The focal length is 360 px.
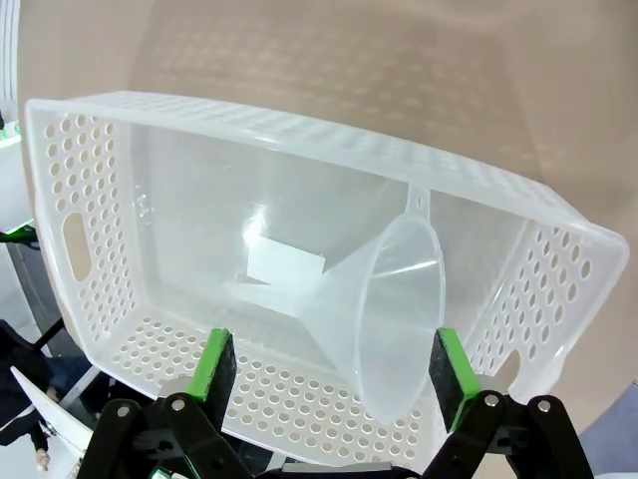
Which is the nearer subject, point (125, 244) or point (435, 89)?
point (435, 89)

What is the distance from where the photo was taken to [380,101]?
0.556 ft

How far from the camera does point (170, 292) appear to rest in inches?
11.21

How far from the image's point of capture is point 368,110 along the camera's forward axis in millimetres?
174

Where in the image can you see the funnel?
(393, 310)

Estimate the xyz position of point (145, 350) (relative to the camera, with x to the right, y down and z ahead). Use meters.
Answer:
(-0.146, 0.086, 0.264)

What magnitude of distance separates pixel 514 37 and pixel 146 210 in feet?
0.863

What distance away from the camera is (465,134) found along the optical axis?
165 mm

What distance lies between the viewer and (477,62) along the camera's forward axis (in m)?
0.146

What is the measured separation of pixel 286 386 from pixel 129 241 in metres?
0.171

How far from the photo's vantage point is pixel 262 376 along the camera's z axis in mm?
267

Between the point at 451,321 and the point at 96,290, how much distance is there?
258 mm

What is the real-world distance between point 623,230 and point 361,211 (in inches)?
6.34

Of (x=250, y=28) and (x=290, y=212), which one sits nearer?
(x=250, y=28)

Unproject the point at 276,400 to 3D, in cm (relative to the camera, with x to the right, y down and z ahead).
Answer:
(-3.4, 11.5, 25.1)

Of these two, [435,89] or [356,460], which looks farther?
[356,460]

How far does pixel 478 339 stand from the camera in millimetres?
215

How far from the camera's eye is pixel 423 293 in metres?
0.216
